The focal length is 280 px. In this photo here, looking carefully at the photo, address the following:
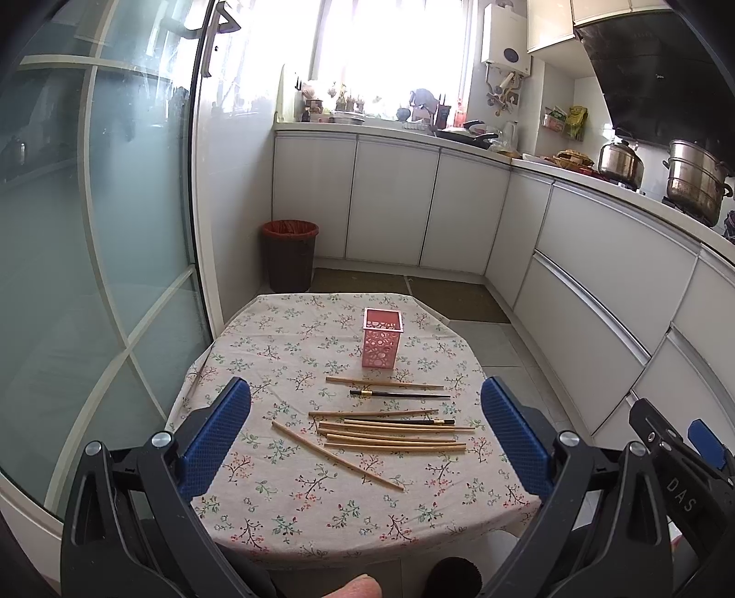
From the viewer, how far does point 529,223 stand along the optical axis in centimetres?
111.6

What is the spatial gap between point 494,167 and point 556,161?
427mm

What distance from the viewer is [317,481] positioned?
35.6 centimetres

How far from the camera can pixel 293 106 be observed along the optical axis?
4.143 feet

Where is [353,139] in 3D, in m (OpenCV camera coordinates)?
(-0.070, -0.764, 1.180)

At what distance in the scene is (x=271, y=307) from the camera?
72.8 cm

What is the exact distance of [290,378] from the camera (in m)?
0.53

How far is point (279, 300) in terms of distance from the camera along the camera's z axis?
2.494 feet

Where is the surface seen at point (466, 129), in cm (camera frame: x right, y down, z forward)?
(56.7, -99.6, 135.6)

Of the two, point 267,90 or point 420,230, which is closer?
point 267,90

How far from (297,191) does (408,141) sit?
594 mm

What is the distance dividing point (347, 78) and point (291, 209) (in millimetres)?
1109

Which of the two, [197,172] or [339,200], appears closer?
[197,172]

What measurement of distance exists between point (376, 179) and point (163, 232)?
3.590 ft

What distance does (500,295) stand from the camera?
1.41 metres

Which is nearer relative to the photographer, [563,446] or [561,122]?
[563,446]

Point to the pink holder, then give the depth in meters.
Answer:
(382, 338), 0.553 meters

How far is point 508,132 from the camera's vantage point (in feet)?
4.86
